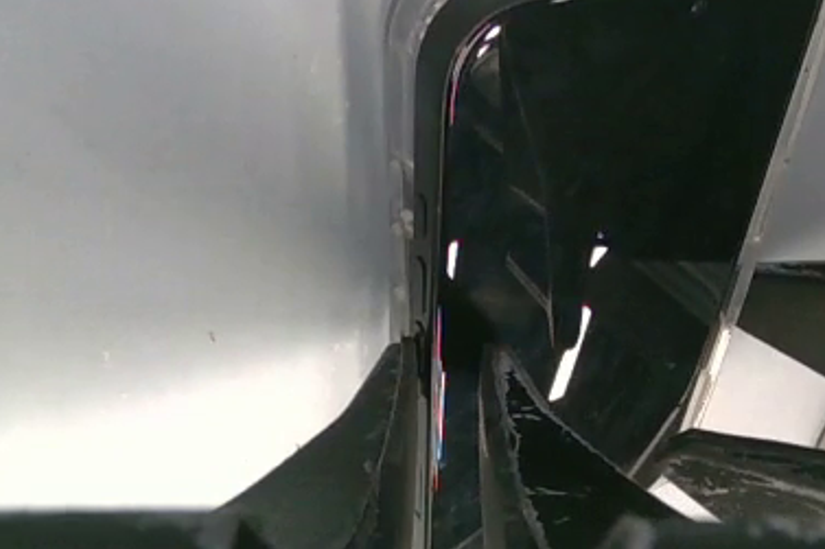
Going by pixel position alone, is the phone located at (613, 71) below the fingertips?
no
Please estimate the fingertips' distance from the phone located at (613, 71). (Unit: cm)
5.7 centimeters
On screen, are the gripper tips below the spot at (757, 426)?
no
